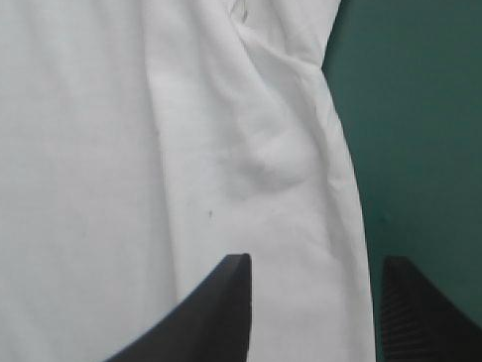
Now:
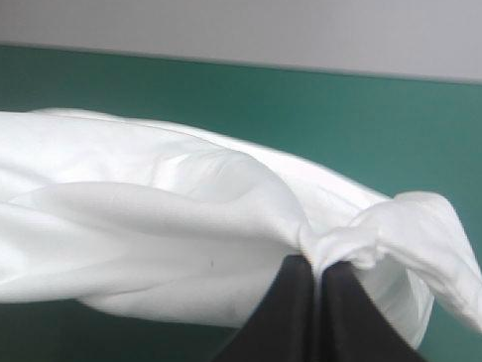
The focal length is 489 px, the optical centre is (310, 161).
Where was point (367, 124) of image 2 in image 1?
out of view
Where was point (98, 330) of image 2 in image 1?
out of view
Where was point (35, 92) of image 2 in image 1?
out of view
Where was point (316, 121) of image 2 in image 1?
out of view
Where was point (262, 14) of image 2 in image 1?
out of view
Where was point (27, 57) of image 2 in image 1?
out of view
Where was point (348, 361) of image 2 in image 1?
on the gripper
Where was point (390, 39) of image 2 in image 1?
out of view
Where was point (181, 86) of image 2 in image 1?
out of view
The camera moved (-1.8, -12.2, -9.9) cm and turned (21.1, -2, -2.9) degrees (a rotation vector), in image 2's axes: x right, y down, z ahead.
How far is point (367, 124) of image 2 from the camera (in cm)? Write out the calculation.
In image 1: out of view, so can't triangulate
Depth by eye: about 48.6 cm
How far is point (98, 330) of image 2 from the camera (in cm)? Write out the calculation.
In image 1: out of view, so can't triangulate
Depth by eye: about 41.4 cm
